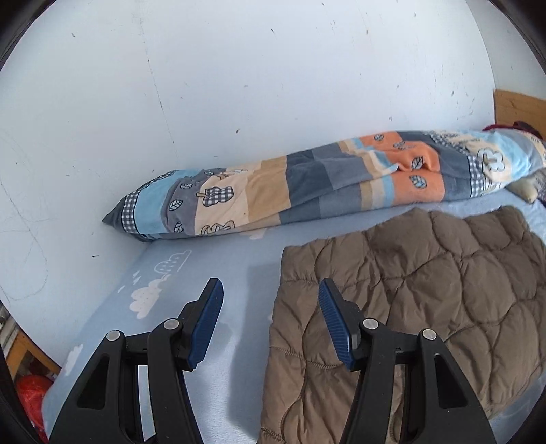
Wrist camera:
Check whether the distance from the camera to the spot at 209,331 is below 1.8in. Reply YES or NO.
NO
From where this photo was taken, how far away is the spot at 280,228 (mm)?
Around 576mm
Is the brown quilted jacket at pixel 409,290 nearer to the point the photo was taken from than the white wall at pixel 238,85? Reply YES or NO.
YES
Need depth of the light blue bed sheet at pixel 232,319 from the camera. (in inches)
Around 13.7in
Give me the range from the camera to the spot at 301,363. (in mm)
Around 189mm
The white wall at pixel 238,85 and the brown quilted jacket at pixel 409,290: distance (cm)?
Around 98.2cm
